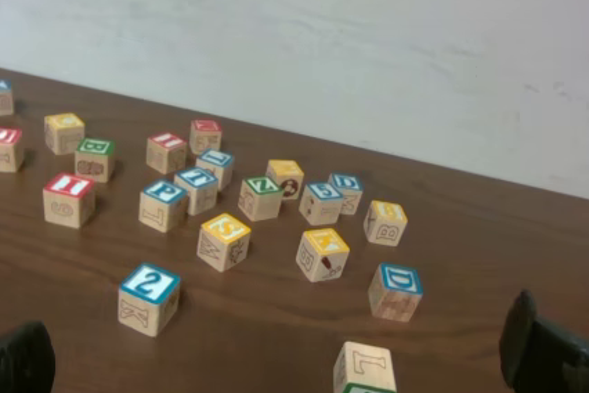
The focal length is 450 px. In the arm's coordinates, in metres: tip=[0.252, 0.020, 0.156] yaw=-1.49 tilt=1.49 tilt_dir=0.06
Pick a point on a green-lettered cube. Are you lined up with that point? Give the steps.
Green-lettered cube: pixel (364, 382)
Where the gripper would land if lowered vertically: below the picture
Offset right in the picture ≈ 0.079 m
Offset up in the picture ≈ 0.110 m
Picture right, in the arm's axes = (cos(yaw), sin(yaw)) = (cos(-1.49), sin(-1.49)) = (0.081, -0.997)
Picture up, in the arm's axes = (-sin(yaw), cos(yaw)) = (0.997, 0.081)
Move = offset right × picture right + offset up × picture up = 0.079 × (0.081, -0.997) + 0.110 × (0.997, 0.081) = (0.116, -0.070) m
Target = tip + move = (0.252, 0.020) + (0.116, -0.070) = (0.368, -0.050) m
Distance to move = √(0.116² + (-0.070)²) = 0.135 m
Lined up (within 0.02 m)? 0.135 ≥ 0.02, so no
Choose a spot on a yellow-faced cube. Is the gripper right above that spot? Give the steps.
Yellow-faced cube: pixel (226, 234)
Where the gripper would land if lowered vertically: below the picture
Offset right in the picture ≈ -0.014 m
Offset up in the picture ≈ 0.224 m
Picture right, in the arm's axes = (cos(yaw), sin(yaw)) = (cos(-1.49), sin(-1.49)) = (0.081, -0.997)
Picture up, in the arm's axes = (-sin(yaw), cos(yaw)) = (0.997, 0.081)
Move = offset right × picture right + offset up × picture up = -0.014 × (0.081, -0.997) + 0.224 × (0.997, 0.081) = (0.222, 0.032) m
Target = tip + move = (0.252, 0.020) + (0.222, 0.032) = (0.474, 0.052) m
Distance to move = √(0.222² + 0.032²) = 0.224 m
Lined up (within 0.02 m)? 0.224 ≥ 0.02, so no
